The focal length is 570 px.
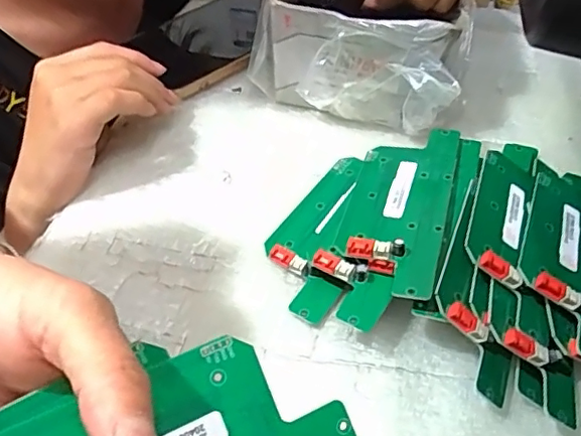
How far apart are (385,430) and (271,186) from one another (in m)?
0.166

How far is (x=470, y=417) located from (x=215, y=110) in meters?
0.265

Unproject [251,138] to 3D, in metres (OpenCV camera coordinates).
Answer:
(-0.026, -0.054, 0.392)

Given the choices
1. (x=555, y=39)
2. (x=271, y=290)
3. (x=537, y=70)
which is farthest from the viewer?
(x=537, y=70)

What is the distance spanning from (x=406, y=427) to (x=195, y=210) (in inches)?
6.86

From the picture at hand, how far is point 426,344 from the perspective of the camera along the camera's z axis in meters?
0.287

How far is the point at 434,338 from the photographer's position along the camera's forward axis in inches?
11.36

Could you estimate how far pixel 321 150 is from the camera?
1.255 ft

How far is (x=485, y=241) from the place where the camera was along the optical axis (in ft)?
0.919

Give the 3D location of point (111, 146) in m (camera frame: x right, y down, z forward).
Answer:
(-0.119, -0.048, 0.390)

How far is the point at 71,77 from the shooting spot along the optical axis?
342 mm

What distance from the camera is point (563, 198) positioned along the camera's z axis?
31.5 cm

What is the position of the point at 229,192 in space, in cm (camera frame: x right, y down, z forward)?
(-3.8, -1.6, 36.2)

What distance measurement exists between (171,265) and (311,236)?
80mm

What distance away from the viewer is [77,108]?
1.082 ft

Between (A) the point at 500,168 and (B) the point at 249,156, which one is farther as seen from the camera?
(B) the point at 249,156

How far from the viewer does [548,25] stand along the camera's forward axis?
12.3 centimetres

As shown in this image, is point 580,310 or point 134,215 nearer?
point 580,310

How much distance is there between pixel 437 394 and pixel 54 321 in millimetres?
181

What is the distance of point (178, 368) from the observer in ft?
0.620

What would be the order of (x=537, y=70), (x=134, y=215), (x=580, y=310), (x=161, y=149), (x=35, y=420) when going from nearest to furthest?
(x=35, y=420) < (x=580, y=310) < (x=134, y=215) < (x=161, y=149) < (x=537, y=70)

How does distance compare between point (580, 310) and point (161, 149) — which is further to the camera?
point (161, 149)

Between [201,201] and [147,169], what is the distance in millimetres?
45
